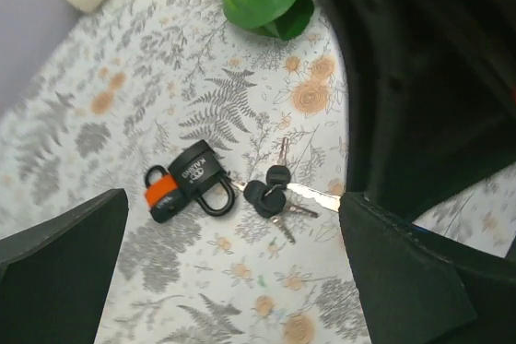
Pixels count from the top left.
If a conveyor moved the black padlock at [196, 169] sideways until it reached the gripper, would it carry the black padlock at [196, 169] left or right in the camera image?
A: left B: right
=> B
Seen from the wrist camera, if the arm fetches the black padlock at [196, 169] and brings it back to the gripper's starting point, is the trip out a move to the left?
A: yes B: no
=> A
